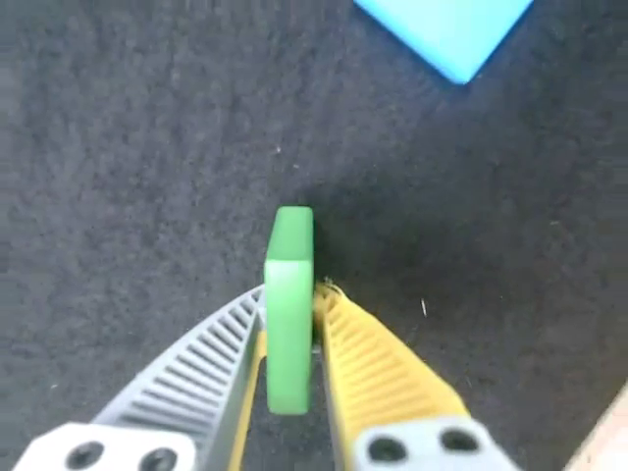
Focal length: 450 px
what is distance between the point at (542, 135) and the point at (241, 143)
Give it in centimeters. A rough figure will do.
Roughly 8 centimeters.
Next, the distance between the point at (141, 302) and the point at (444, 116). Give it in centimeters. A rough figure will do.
Roughly 10 centimeters.
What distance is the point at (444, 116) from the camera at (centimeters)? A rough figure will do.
Roughly 12 centimeters.
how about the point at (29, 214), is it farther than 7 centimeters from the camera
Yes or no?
Yes.
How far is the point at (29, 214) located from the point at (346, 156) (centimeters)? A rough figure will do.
Roughly 9 centimeters.
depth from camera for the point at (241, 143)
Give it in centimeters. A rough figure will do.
Roughly 12 centimeters.
